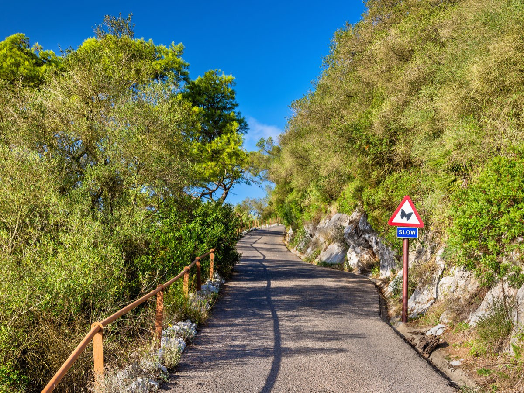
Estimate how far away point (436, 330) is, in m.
7.076
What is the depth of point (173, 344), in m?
5.846
